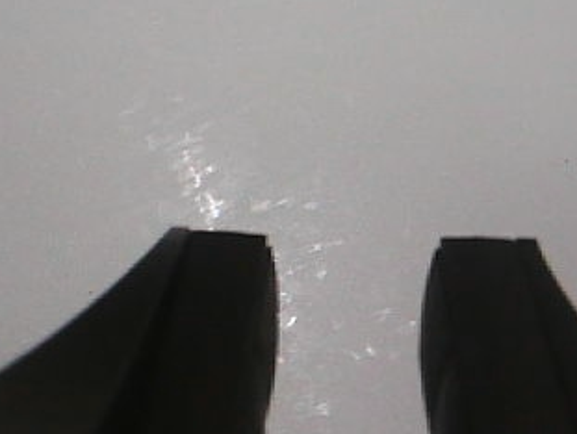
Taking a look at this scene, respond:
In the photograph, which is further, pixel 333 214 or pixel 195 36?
pixel 195 36

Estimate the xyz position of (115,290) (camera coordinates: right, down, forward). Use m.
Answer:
(-0.019, 0.008, 0.104)

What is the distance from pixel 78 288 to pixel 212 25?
6.96 inches

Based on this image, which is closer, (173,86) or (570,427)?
(570,427)

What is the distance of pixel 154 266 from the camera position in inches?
4.32

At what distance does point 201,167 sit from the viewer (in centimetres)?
46.5

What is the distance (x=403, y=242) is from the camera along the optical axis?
16.94 inches

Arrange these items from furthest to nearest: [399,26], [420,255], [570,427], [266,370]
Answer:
[399,26] > [420,255] > [266,370] > [570,427]

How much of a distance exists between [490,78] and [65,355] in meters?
0.423

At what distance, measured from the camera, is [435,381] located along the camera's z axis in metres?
0.106

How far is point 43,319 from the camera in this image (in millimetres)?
423

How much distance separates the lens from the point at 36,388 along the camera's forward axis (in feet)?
0.277

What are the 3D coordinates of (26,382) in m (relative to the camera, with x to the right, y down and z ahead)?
(-0.023, 0.014, 0.085)

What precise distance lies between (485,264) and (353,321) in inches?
11.85

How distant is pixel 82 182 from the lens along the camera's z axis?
465 mm

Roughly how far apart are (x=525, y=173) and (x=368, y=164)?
7.9 centimetres

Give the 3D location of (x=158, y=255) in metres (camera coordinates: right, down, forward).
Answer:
(-0.016, 0.004, 0.114)

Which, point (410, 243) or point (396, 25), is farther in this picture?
point (396, 25)

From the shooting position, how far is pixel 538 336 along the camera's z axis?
0.318 ft

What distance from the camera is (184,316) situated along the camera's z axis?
102mm

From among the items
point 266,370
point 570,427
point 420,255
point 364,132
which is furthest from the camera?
point 364,132

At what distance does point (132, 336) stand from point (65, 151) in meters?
0.399

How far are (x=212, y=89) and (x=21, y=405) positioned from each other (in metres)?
0.422
